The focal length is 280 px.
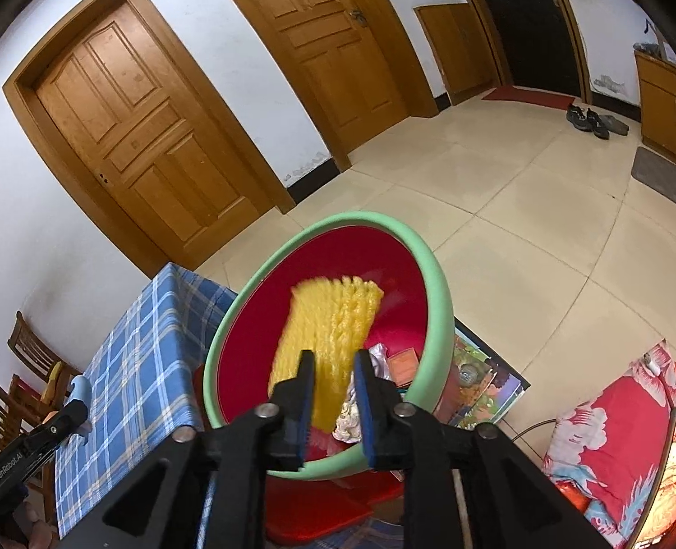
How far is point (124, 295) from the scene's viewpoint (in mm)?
1334

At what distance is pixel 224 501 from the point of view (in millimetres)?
40

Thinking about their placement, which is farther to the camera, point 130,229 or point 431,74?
point 431,74

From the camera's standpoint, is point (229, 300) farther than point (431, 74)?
No

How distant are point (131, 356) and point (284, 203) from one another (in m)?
1.42

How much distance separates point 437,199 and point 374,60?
53.46 inches

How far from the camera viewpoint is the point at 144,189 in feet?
4.39

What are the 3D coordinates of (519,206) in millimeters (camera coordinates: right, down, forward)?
(700, -272, 882)

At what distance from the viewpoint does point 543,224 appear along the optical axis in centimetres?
77.7

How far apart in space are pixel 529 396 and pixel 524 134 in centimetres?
143.1

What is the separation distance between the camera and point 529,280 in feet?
2.26

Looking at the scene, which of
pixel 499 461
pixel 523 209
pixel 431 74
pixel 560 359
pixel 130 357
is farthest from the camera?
pixel 431 74

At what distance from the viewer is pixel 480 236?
880 millimetres

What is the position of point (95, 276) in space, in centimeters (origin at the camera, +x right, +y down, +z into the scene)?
(-143.9, -1.3, 117.8)

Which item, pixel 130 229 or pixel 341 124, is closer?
pixel 130 229

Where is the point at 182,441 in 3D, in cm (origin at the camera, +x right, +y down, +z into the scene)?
(-4.4, 4.7, 5.8)

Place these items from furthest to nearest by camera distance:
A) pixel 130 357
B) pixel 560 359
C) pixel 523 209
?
1. pixel 523 209
2. pixel 560 359
3. pixel 130 357

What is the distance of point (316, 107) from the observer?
140.8 centimetres

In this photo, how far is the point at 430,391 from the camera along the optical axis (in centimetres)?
14.9

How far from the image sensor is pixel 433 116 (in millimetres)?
1776

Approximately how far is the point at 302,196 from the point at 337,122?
2.023 feet

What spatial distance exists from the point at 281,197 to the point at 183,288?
127.0 cm

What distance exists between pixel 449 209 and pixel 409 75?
133.2cm
